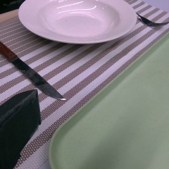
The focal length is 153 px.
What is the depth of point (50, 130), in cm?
16.8
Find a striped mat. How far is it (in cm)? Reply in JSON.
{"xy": [92, 66], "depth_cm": 23.6}
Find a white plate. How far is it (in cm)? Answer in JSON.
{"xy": [77, 18], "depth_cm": 31.1}
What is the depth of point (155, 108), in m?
0.194
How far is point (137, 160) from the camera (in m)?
0.154
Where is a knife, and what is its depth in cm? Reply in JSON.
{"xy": [22, 66], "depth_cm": 21.9}
